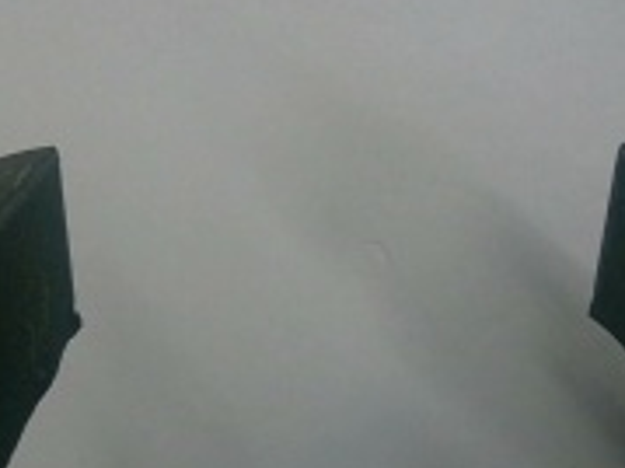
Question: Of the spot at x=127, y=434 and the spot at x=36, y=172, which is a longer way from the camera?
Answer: spot at x=127, y=434

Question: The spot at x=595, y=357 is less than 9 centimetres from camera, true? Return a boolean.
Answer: False

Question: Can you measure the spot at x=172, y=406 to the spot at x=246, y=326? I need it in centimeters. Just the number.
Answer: 2.0

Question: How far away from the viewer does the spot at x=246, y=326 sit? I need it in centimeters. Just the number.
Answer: 14.3

